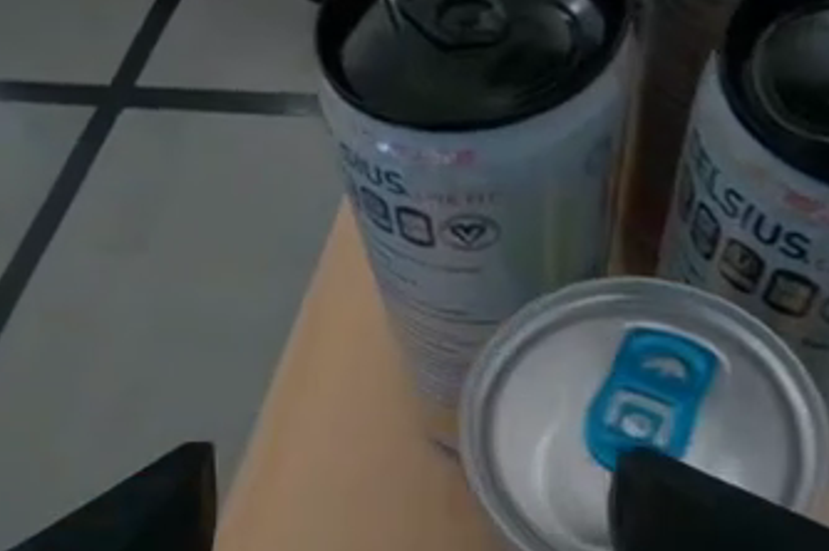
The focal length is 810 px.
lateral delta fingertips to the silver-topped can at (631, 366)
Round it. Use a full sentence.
The left-right offset of the silver-topped can at (631, 366) with respect to the end effector is 3 centimeters to the right.
